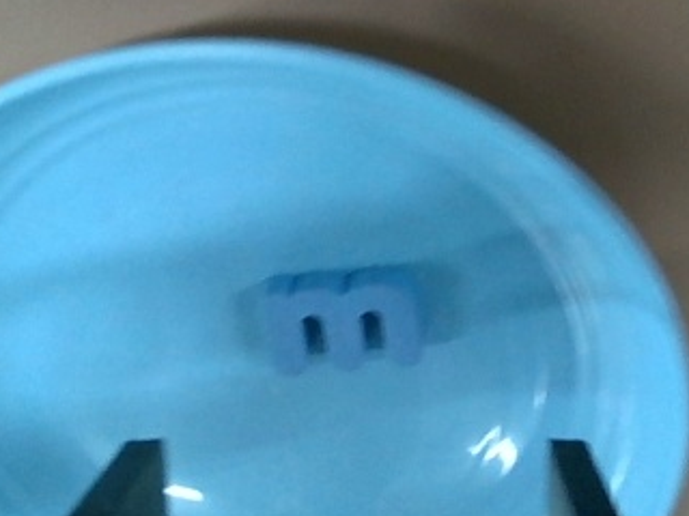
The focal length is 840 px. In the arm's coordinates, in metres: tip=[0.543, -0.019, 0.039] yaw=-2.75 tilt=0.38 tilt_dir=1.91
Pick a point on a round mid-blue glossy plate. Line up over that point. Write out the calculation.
Round mid-blue glossy plate: at (16, 278)
Where the gripper would land: (367, 350)
Offset right in the image ≈ -0.080 m
Offset up in the image ≈ 0.021 m
Image right, in the arm's axes = (cos(yaw), sin(yaw)) = (cos(-2.75), sin(-2.75)) = (-0.924, -0.382)
Image up, in the arm's axes = (-sin(yaw), cos(yaw)) = (0.382, -0.924)
Move = offset right * image right + offset up * image up = -0.080 * (-0.924, -0.382) + 0.021 * (0.382, -0.924) = (0.082, 0.011) m
Target = tip + move = (0.543, -0.019) + (0.082, 0.011) = (0.625, -0.008) m
Distance to move = sqrt(0.082^2 + 0.011^2) = 0.083 m
Lined up already (within 0.02 m)? 0.083 >= 0.02, so no
